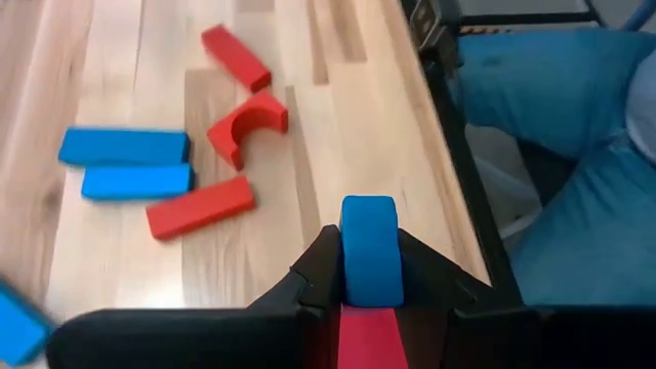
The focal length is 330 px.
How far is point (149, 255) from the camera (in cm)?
23.9
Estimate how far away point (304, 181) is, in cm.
27.8
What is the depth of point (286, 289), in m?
0.07
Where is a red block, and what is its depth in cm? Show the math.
Location: (178, 215)
Endpoints: (150, 225), (251, 191)
Span in pixels = √((251 − 150)² + (225 − 191)²) = 107 px
Real span ≈ 7.4 cm
Depth = focal length × real span / span in pixels = 330 × 7.4 / 107 = 22.8 cm
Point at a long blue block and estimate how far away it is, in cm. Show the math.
Location: (115, 183)
Endpoints: (83, 185), (192, 180)
Span in pixels = √((192 − 83)² + (185 − 180)²) = 109 px
Real span ≈ 7.5 cm
Depth = focal length × real span / span in pixels = 330 × 7.5 / 109 = 22.7 cm
